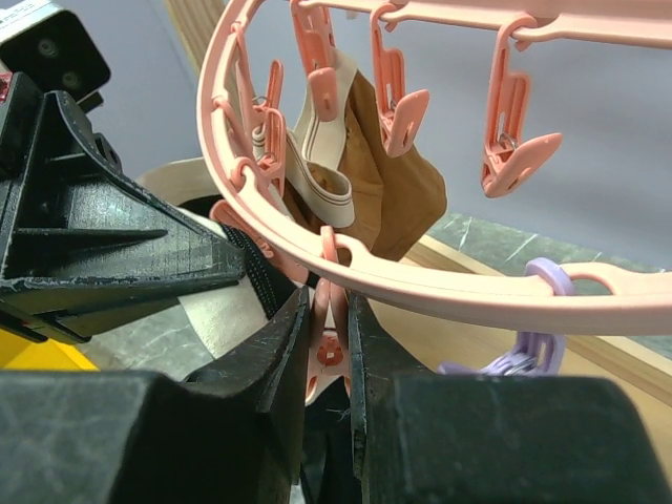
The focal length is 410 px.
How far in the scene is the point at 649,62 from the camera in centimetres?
38.1

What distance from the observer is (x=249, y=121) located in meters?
0.202

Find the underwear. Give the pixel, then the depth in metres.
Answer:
(253, 263), 0.162 metres

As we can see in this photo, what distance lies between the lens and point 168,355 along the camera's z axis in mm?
547

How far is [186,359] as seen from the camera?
53.8 centimetres

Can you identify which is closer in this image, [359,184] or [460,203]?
[359,184]

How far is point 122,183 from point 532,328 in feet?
0.524

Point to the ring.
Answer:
(440, 289)

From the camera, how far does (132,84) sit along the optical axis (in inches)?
27.08

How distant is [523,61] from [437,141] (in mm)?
155

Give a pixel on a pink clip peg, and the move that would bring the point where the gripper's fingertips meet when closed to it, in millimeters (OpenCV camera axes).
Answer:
[328,352], offset (0, 16, -10)

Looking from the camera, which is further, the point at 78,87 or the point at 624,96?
the point at 624,96

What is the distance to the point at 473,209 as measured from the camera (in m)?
0.611

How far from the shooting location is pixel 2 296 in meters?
0.136

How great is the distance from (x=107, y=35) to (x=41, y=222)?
63.4 centimetres

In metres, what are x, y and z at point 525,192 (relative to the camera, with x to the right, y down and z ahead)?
(0.239, -0.075, 0.543)

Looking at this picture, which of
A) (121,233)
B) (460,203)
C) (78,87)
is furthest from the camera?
(460,203)

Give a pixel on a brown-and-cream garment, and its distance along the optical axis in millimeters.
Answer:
(387, 177), 262 millimeters

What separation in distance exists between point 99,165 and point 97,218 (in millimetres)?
24

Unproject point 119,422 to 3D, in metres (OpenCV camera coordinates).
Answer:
(-0.018, 0.013, 0.032)

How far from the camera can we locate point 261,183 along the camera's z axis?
0.163m

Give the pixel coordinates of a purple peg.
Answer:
(536, 335)
